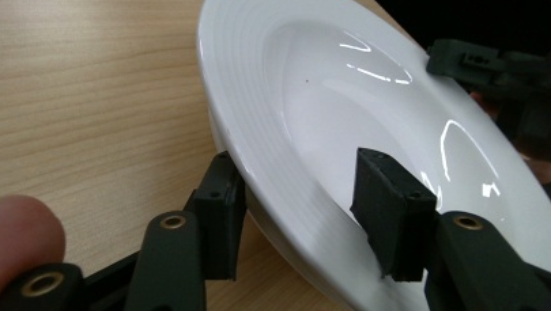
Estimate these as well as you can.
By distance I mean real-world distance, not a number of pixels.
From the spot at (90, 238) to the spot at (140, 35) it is 5.2 inches.
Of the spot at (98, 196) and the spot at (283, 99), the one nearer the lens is the spot at (98, 196).
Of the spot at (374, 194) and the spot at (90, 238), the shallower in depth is the spot at (374, 194).
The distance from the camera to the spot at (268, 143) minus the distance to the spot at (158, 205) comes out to -1.8 inches.
